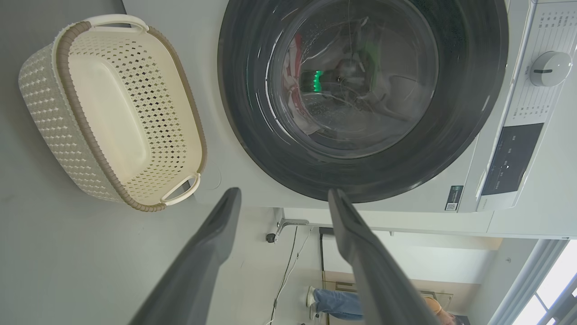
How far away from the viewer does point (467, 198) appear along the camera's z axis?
0.461 metres

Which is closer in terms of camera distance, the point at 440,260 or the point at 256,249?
the point at 256,249

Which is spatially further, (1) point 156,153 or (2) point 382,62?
(1) point 156,153

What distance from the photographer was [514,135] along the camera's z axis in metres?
0.388

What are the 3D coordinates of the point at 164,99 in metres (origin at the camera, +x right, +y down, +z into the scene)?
(-0.262, -0.159, 0.457)

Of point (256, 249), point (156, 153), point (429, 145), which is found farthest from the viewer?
point (256, 249)

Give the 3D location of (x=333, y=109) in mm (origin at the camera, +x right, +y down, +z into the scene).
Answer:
(101, -145, 497)

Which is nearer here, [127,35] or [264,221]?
[127,35]

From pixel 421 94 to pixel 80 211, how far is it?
25.85 inches

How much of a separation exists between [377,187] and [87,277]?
58.3 centimetres

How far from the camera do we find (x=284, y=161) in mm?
484

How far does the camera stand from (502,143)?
0.398m

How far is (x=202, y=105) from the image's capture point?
489 mm

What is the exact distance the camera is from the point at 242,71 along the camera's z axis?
16.08 inches

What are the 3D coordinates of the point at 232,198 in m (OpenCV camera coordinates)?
(-0.024, 0.010, 0.095)

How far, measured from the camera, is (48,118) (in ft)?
0.873

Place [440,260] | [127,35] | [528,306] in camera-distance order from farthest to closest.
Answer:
1. [440,260]
2. [528,306]
3. [127,35]

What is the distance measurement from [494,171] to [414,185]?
0.161 meters

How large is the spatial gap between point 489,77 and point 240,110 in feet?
1.368

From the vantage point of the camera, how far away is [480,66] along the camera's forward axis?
12.67 inches

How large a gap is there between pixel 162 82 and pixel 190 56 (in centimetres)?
7.7

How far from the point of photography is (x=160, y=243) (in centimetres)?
56.6

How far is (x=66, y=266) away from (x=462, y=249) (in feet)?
13.161
